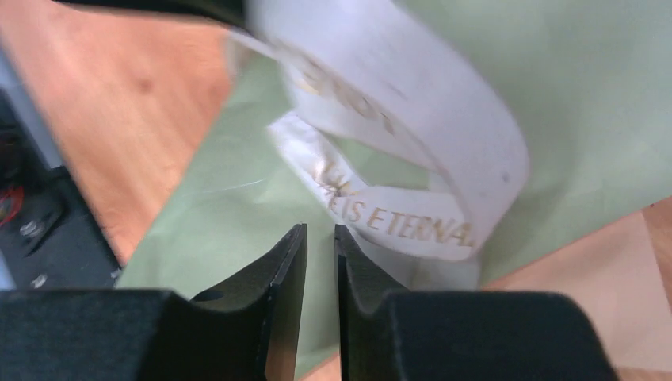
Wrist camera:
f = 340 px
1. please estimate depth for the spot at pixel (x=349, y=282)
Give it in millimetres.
85
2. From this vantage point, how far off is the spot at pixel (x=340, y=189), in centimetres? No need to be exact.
16
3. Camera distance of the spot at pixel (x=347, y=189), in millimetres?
163
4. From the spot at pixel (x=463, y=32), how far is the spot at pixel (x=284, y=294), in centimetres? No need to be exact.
17
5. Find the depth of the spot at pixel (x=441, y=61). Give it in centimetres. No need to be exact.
7
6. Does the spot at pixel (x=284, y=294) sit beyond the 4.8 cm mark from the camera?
yes
